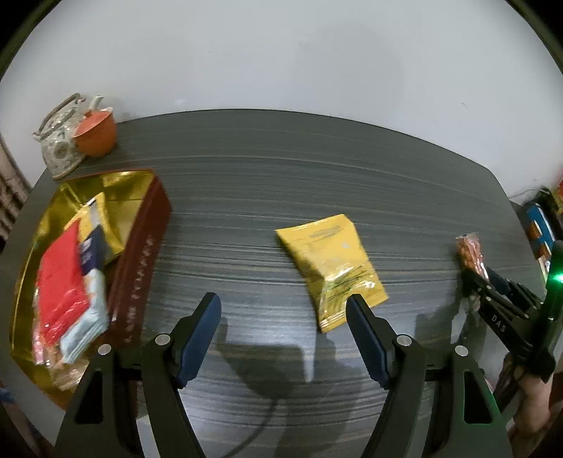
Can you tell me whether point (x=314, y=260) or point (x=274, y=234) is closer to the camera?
point (x=314, y=260)
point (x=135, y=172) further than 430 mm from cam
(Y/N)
N
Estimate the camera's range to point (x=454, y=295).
185 mm
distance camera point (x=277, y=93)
321 mm
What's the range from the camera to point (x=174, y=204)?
219 mm
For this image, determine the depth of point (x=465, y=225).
245 mm
